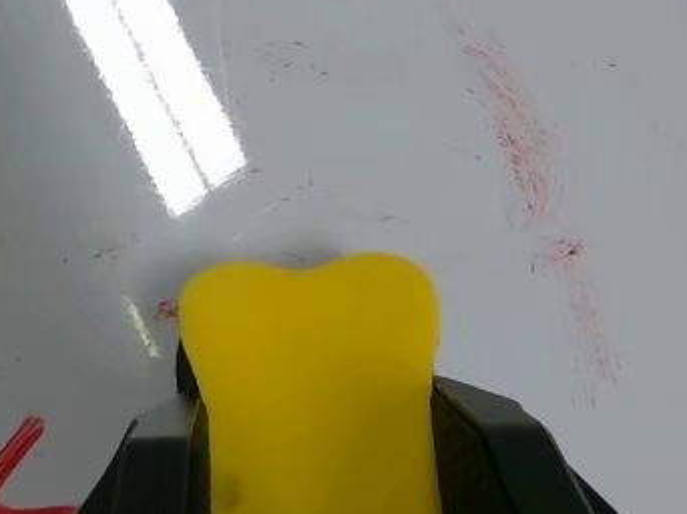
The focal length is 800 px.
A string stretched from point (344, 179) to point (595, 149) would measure 4.2 cm.
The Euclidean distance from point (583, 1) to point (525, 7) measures 1.1 cm.
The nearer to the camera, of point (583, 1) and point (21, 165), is point (21, 165).
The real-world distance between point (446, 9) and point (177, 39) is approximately 4.4 cm.
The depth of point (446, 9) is 13.5 cm.
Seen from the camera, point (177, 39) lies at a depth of 12.3 cm.
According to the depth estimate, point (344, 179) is 12.7 cm from the camera.
